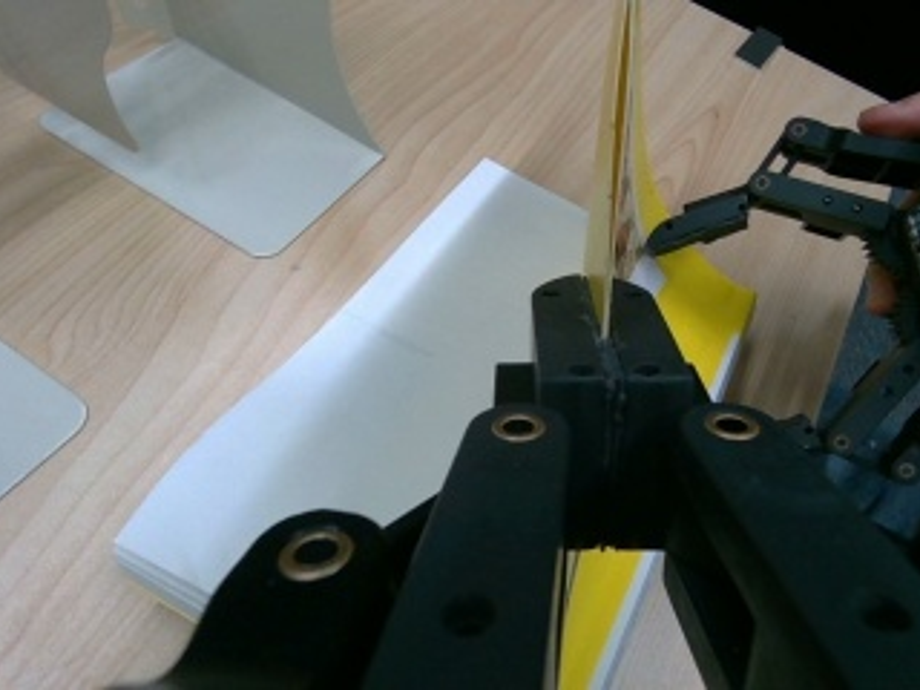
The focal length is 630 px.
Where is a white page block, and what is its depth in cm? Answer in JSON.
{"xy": [392, 375], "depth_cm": 25.6}
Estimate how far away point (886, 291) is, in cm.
22.7
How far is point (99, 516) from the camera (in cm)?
21.0
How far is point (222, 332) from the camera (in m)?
0.251
